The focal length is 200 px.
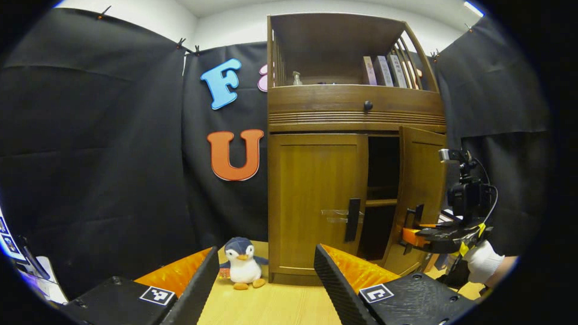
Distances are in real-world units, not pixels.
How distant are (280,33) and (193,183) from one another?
3.092 feet

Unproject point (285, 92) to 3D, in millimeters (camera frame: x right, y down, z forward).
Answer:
(-5, -221, 500)

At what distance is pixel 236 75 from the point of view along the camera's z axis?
3.072 ft

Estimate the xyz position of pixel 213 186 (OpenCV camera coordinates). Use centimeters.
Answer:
(-39.3, 14.6, 94.8)

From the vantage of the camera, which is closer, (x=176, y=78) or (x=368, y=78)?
(x=368, y=78)

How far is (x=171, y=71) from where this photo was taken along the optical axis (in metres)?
0.796

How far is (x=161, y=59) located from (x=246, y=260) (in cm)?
115.4

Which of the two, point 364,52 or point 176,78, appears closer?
point 364,52

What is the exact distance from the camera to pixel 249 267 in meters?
0.531

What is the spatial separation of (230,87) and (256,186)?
618 millimetres

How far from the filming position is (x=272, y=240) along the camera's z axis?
0.533 meters

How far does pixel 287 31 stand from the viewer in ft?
1.970

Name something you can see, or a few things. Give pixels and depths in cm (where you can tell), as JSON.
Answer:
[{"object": "open top shelf", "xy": [386, 69], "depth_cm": 63.1}, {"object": "light wooden tabletop", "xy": [272, 318]}, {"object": "shoe cabinet", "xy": [356, 120], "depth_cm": 47.8}, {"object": "penguin plush", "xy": [243, 264], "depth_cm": 52.4}]

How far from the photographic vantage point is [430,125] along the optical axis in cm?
44.2

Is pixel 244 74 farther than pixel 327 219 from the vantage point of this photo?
Yes

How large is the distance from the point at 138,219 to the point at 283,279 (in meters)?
0.684

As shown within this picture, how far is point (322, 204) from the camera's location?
506 millimetres

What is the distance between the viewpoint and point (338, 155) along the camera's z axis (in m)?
0.491
